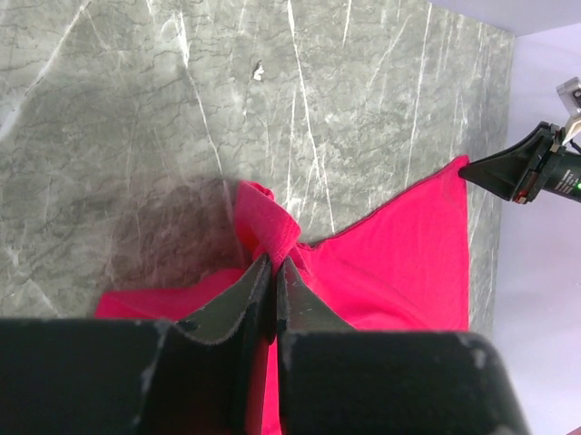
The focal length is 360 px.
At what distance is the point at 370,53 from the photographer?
355mm

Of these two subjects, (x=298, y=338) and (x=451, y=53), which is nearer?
(x=298, y=338)

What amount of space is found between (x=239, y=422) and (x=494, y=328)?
88.5 cm

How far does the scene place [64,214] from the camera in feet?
0.63

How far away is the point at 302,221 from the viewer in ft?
1.04

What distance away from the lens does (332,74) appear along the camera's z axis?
32.0cm

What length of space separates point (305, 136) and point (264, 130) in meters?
0.05

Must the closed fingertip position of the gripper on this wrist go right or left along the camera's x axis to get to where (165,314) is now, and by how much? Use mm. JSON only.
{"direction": "left", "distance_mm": 72}

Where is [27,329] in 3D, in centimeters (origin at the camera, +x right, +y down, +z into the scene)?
(-2.5, 1.1, 3.4)

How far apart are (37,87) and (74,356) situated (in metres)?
0.20

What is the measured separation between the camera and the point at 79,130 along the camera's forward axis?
0.625 feet

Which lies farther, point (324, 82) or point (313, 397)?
point (324, 82)

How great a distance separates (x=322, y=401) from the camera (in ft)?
0.10

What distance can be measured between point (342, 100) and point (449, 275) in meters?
0.36

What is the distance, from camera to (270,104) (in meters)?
0.28

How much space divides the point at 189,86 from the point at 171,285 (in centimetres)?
13.2

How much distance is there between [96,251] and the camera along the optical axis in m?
0.20

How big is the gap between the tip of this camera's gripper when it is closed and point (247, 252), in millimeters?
129

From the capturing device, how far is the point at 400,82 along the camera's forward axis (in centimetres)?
39.8

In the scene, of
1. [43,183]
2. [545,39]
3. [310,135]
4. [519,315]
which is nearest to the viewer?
[43,183]

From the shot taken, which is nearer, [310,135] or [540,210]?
[310,135]

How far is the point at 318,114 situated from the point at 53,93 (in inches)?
7.90

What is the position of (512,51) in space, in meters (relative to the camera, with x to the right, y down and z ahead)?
(0.404, -0.305, 0.635)

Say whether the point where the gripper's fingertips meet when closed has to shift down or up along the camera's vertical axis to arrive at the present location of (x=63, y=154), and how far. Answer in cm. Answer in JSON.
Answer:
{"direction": "up", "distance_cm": 5.2}

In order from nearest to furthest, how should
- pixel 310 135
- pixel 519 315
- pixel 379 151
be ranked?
pixel 310 135
pixel 379 151
pixel 519 315

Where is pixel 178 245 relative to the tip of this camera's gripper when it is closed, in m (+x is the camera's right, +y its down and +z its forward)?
(-0.069, -0.001, 0.090)

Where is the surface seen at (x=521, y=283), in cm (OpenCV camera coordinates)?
(48.4, 13.2, 73.2)
